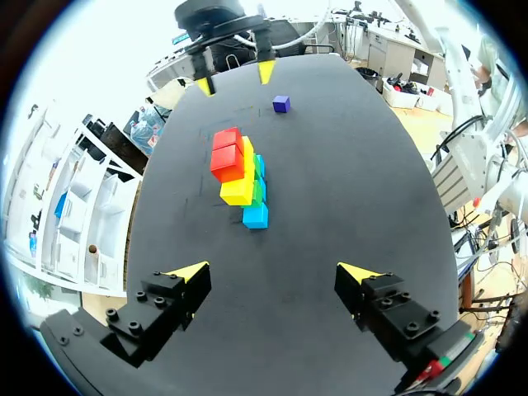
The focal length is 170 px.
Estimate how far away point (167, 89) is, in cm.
111.1
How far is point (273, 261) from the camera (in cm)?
24.0
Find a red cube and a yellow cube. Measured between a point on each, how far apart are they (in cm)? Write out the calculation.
Red cube: pixel (226, 158), depth: about 18.0 cm
Yellow cube: pixel (237, 191), depth: about 19.5 cm
Offset across the image: about 3.7 cm
Depth offset = 19.5 - 18.0 = 1.5 cm
Distance = sqrt(offset across the image^2 + depth offset^2) = sqrt(3.7^2 + 1.5^2) = 4.0 cm
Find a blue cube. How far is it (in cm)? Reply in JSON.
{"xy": [256, 216], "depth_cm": 24.0}
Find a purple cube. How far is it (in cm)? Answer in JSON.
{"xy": [281, 102], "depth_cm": 34.2}
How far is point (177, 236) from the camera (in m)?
0.289
